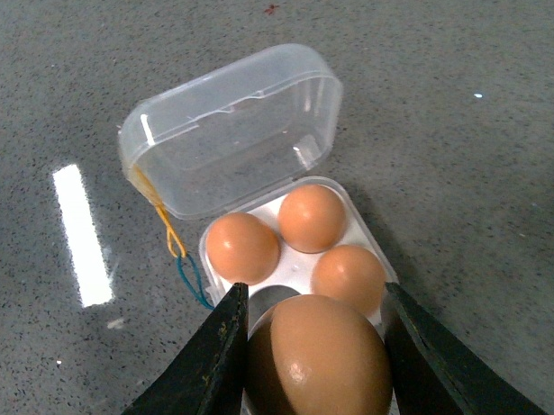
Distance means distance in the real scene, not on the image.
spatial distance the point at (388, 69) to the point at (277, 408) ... 0.300 m.
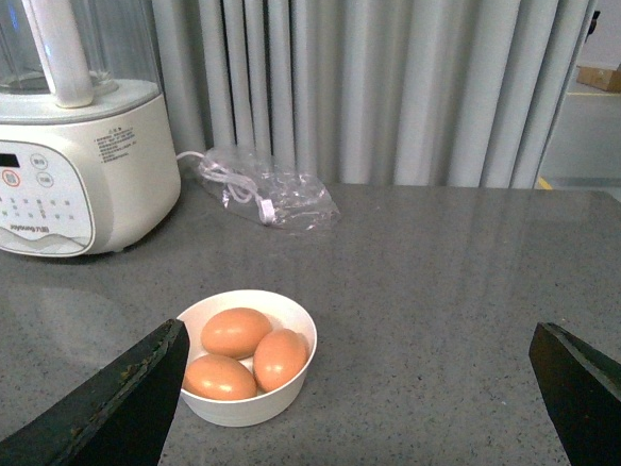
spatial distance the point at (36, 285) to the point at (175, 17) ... 0.393 m.
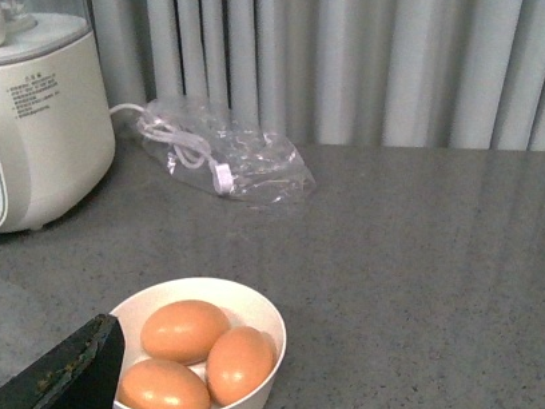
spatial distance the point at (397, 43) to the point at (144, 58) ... 0.321 m.
